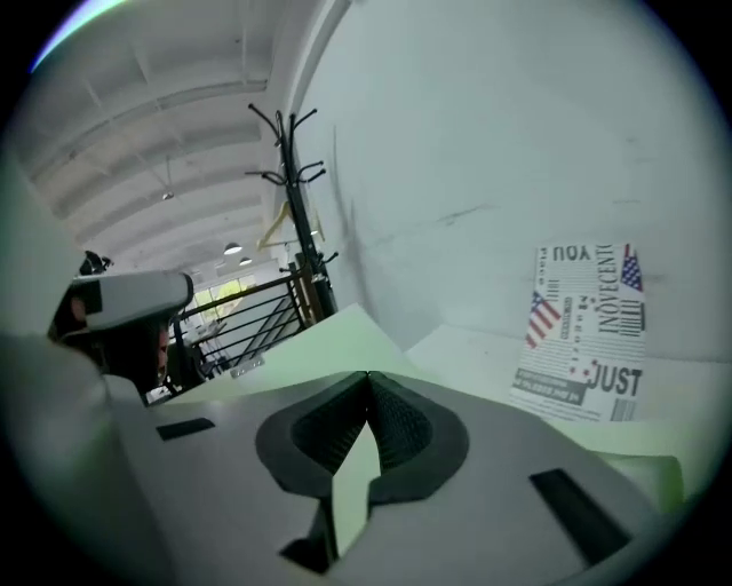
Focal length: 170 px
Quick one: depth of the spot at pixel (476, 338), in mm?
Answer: Roughly 370 mm.
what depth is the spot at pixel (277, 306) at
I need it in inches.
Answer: Close to 86.9 in.
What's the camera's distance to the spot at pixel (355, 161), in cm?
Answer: Maybe 58.7 cm.
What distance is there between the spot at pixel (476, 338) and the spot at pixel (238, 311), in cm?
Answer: approx 236.8 cm
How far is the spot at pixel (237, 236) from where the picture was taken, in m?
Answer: Depth: 4.588 m.
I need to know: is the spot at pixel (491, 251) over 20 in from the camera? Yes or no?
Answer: No.
